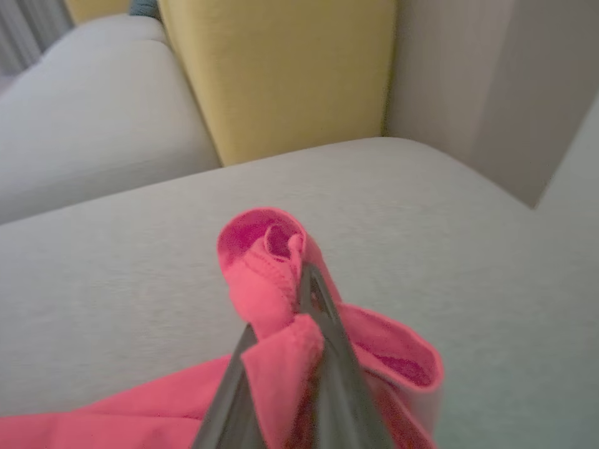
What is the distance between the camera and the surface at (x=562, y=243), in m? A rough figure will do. About 0.28 m from the camera.
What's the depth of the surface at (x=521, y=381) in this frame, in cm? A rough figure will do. About 19 cm.
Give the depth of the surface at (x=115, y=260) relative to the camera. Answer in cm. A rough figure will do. It's 27 cm away.
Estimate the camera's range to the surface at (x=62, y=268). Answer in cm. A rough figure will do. Close to 27 cm.
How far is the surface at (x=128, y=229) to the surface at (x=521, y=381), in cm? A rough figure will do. Around 35 cm.
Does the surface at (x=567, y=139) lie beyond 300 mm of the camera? yep
